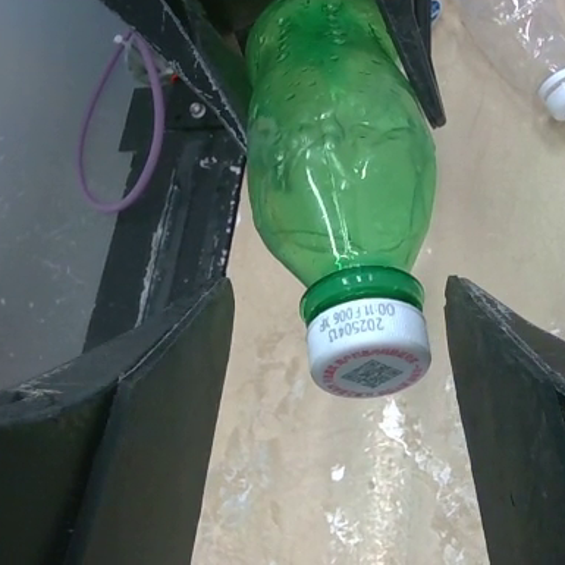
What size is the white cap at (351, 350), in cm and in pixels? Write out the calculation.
True size ≈ 2.8 cm
Edge pixels: (309, 358), (427, 338)
Size in pixels = √((427 − 309)² + (358 − 338)²) = 120 px
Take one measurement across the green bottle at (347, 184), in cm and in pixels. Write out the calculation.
True size ≈ 5.6 cm
Edge pixels: (250, 186), (435, 184)
Size in pixels = √((435 − 250)² + (186 − 184)²) = 185 px
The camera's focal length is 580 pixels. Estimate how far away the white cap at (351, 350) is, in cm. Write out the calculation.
Depth = focal length × true size ÷ size in pixels = 580 × 2.8 ÷ 120 = 13.5 cm
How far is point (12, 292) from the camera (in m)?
0.498
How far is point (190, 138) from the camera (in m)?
0.496
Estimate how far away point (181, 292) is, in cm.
44.5
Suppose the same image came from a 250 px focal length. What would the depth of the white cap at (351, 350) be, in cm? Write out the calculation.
Depth = focal length × true size ÷ size in pixels = 250 × 2.8 ÷ 120 = 5.8 cm
